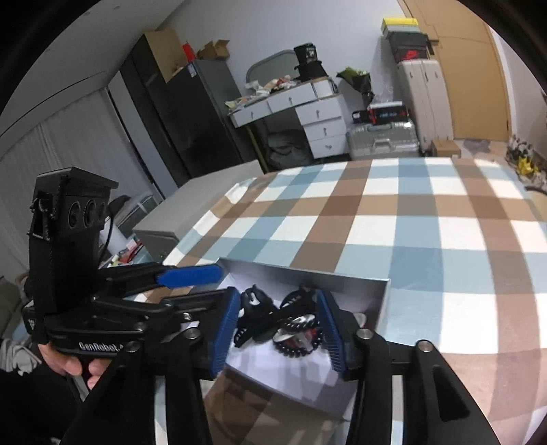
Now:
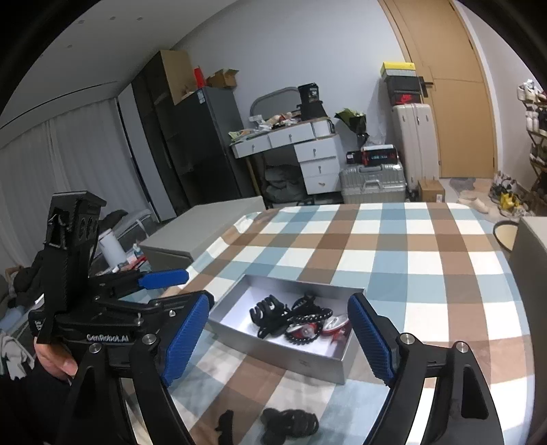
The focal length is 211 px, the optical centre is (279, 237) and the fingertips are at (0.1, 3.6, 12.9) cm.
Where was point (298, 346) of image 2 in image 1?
[292, 358]
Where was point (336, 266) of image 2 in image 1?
[345, 238]
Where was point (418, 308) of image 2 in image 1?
[459, 301]
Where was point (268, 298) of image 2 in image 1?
[251, 290]
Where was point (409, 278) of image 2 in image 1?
[443, 254]
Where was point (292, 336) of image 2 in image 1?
[282, 345]
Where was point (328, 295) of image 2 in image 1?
[331, 288]
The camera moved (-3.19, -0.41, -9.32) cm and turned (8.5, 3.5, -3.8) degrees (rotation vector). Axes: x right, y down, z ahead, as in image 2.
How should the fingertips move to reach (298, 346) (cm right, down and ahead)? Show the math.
Match in image 1: (292, 358)
Lens distortion: significant, but it mostly cancels in the depth
Corrected for the turn = (292, 358) rotated by (-8.5, -3.5, 3.8) degrees = (270, 404)
Parallax in y = 404 − 346 = 58 px
Pixels from centre = 404 − 237 = 167 px
Depth = (focal length × move down − pixels from centre × move ahead) / parallax = (211 × (-0.41) − 167 × (-9.32)) / 58 = (-86.51 − (-1556.44)) / 58 = 1469.93 / 58 = 25.3 cm
Right of the camera ≈ 2.5 cm
Down from the camera ≈ 14.4 cm
From the fingertips = (right, down, depth) − fingertips = (2.5, 14.4, 25.3) − (0.1, 3.6, 12.9) = (2.4, 10.8, 12.4) cm
Between the fingers? no
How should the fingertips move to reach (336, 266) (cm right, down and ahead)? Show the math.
Match in image 1: (345, 238)
Lens distortion: small
Corrected for the turn = (345, 238) rotated by (-8.5, -3.5, 3.8) degrees = (331, 273)
Parallax in y = 273 − 266 = 7 px, too small to triangulate
Depth by eye ≈ 37.2 cm
Right of the camera ≈ 10.3 cm
Down from the camera ≈ 5.1 cm
From the fingertips = (right, down, depth) − fingertips = (10.3, 5.1, 37.2) − (0.1, 3.6, 12.9) = (10.2, 1.5, 24.3) cm
Between the fingers? no
